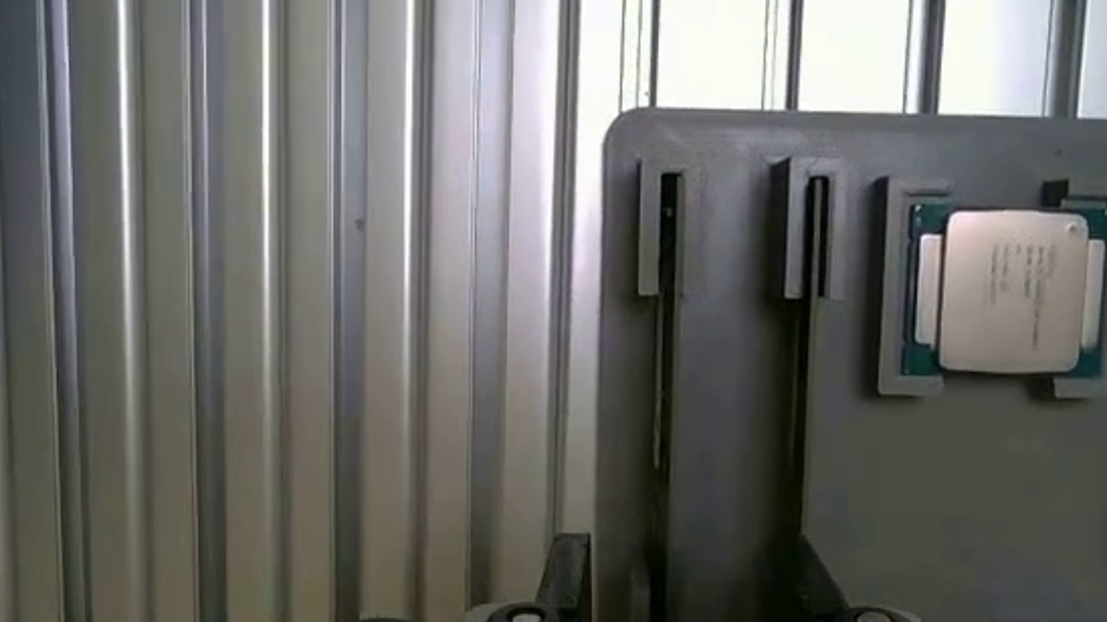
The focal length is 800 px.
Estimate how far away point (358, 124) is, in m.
0.22
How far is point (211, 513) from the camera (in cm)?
23.3
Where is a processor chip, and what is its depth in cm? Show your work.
Pixel: (1015, 265)
Opposite edges: (1005, 211), (1005, 372)
Size in the image = 372 − 211 = 161 px
Real size ≈ 4.2 cm
Distance from the camera = focal length × real size / size in the image = 800 × 4.2 / 161 = 20.9 cm
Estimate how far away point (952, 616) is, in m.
0.23
